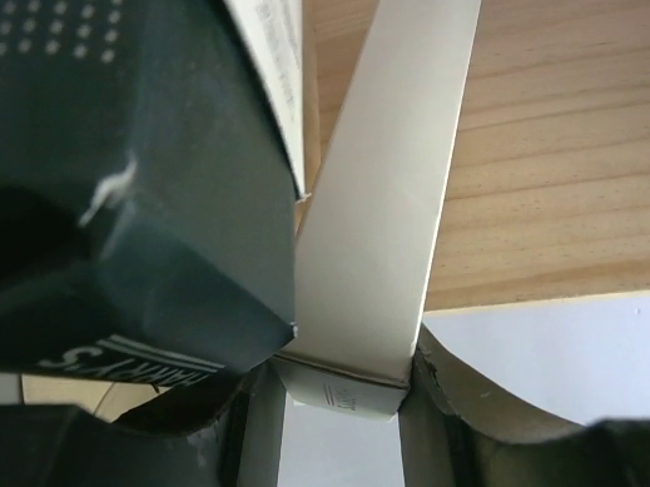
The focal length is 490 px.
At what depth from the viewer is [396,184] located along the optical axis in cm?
12.1

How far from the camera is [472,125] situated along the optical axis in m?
0.206

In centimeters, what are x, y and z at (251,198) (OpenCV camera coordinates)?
(-0.9, -0.6, 6.2)

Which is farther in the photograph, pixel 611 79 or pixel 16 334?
pixel 611 79

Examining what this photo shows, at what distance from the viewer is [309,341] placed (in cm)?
10.5

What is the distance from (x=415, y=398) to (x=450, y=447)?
0.032 metres

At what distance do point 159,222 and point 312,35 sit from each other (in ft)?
0.720

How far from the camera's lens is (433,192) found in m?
0.120

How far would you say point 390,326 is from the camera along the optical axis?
0.105 meters

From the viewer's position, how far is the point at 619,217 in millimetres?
177

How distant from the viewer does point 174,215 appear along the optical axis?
1.77 inches

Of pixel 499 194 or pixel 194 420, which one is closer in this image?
pixel 194 420

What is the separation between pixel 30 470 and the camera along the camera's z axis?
33mm

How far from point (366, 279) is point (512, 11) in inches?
6.70

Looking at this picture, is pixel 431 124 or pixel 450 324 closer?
pixel 431 124

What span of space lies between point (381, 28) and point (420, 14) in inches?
0.52

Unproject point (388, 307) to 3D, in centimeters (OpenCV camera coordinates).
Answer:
(1.4, 1.4, 10.7)

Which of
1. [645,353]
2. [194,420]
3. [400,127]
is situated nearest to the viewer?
[194,420]

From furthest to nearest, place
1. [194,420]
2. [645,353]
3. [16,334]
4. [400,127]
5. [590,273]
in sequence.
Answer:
1. [645,353]
2. [590,273]
3. [400,127]
4. [194,420]
5. [16,334]

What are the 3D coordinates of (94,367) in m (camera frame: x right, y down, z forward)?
(-0.025, 0.014, 0.054)

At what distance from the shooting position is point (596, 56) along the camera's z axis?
19.8 centimetres

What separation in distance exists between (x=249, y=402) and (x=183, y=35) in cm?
6.1

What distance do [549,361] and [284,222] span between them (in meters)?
0.356
